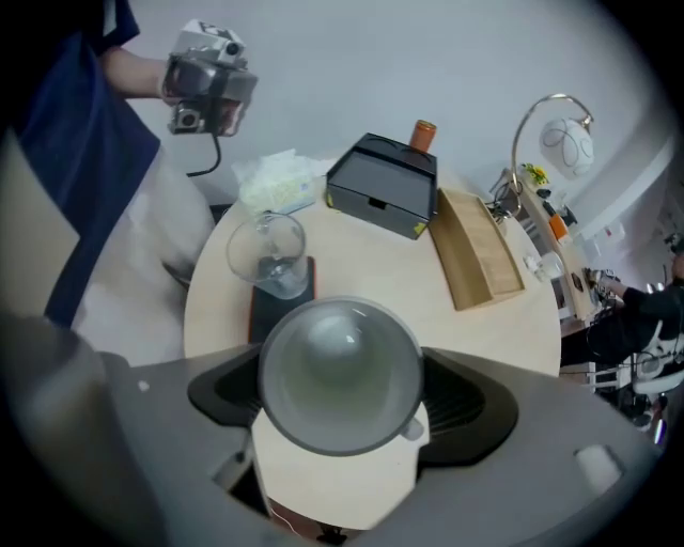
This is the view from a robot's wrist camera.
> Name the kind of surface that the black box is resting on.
A light wooden table.
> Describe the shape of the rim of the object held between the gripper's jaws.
Round.
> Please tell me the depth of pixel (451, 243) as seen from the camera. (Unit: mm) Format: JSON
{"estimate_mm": 258}
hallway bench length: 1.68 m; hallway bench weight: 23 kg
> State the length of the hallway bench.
The hallway bench is 1.68 m long.
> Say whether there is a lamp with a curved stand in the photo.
Yes, there is.
